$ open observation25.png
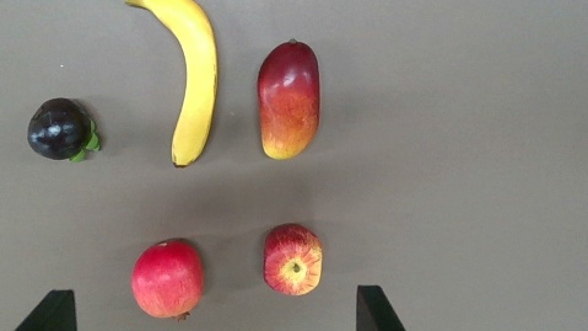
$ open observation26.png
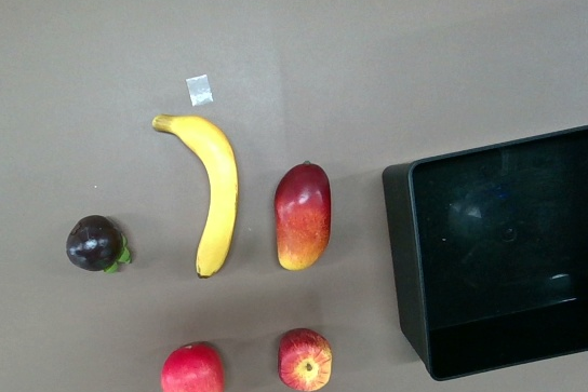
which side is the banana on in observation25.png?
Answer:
left
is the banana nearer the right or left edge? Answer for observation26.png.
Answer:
left
